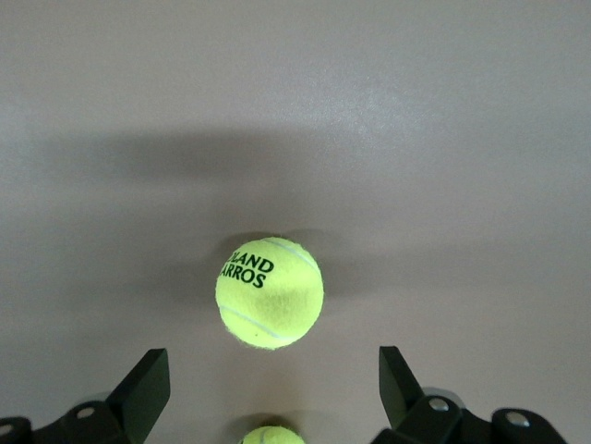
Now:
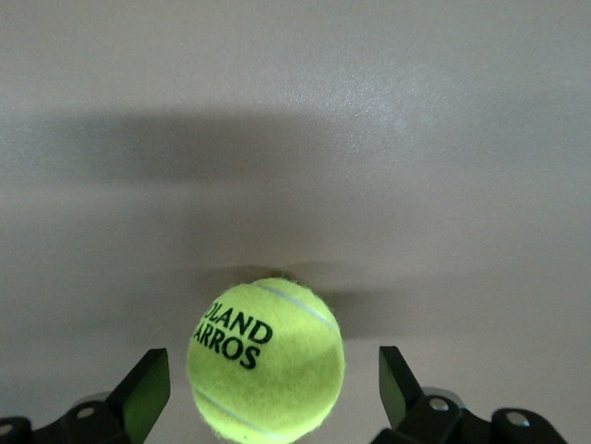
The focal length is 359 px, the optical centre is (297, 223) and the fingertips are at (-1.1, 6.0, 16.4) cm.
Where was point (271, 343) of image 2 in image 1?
[273, 272]
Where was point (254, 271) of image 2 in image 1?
[258, 235]
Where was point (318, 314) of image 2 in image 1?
[304, 258]
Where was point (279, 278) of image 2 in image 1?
[278, 237]
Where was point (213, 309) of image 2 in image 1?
[233, 256]
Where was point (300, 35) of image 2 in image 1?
[296, 61]
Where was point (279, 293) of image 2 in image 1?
[278, 244]
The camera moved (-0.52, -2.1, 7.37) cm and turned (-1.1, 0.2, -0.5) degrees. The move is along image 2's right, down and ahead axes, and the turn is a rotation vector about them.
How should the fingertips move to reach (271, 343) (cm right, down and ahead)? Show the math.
In image 1: (273, 272)
Lens distortion: small
Corrected for the turn = (273, 272) rotated by (1.1, -0.2, 0.5) degrees = (271, 265)
Parallax in y = 265 − 343 = -78 px
Pixels from centre = 265 − 223 = 42 px
Depth = (focal length × move down − pixels from centre × move ahead) / parallax = (359 × (-2.1) − 42 × 7.37) / (-78) = (-753.9 − 309.54) / (-78) = -1063.44 / (-78) = 13.6 cm
Right of the camera = (x − centre x) × depth / focal length = (271 − 297) × 13.6 / 359 = -1.0 cm
Down from the camera = (y − centre y) × depth / focal length = (343 − 223) × 13.6 / 359 = 4.5 cm
From the fingertips = (right, down, depth) − fingertips = (-1.0, 4.5, 13.6) − (-1.1, 6.0, 16.4) = (0.1, -1.5, -2.8) cm
Would the fingertips close on that exact spot? maybe
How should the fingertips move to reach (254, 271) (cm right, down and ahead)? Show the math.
In image 1: (258, 235)
Lens distortion: small
Corrected for the turn = (258, 235) rotated by (1.1, -0.2, 0.5) degrees = (257, 228)
Parallax in y = 228 − 271 = -43 px
Pixels from centre = 228 − 223 = 5 px
Depth = (focal length × move down − pixels from centre × move ahead) / parallax = (359 × (-2.1) − 5 × 7.37) / (-43) = (-753.9 − 36.85) / (-43) = -790.75 / (-43) = 18.4 cm
Right of the camera = (x − centre x) × depth / focal length = (254 − 297) × 18.4 / 359 = -2.2 cm
Down from the camera = (y − centre y) × depth / focal length = (271 − 223) × 18.4 / 359 = 2.5 cm
From the fingertips = (right, down, depth) − fingertips = (-2.2, 2.5, 18.4) − (-1.1, 6.0, 16.4) = (-1.1, -3.5, 2.0) cm
Would the fingertips close on that exact spot? no
